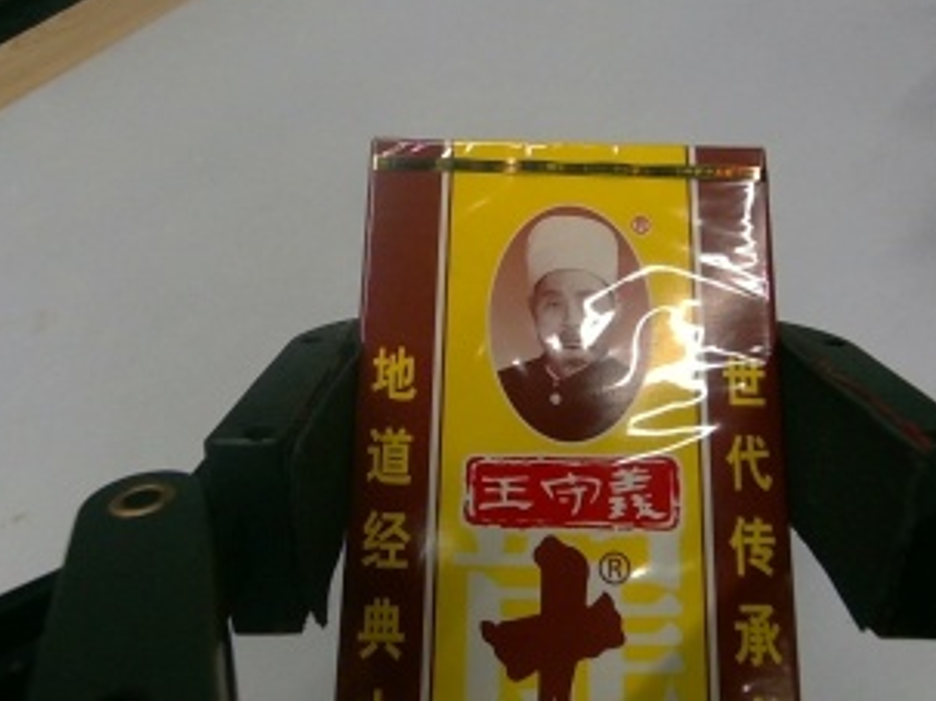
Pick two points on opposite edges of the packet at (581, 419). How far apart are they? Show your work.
Real span ≈ 5.3 cm
Edges: (359, 419), (776, 419)
Apparent span = 776 − 359 = 417 px
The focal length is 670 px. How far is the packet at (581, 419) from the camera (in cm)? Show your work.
Distance = focal length × real span / apparent span = 670 × 5.3 / 417 = 8.5 cm
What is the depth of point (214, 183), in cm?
25.0
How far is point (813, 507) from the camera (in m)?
0.080
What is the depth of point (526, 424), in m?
0.084
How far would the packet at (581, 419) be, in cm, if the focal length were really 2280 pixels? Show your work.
Distance = focal length × real span / apparent span = 2280 × 5.3 / 417 = 29.0 cm
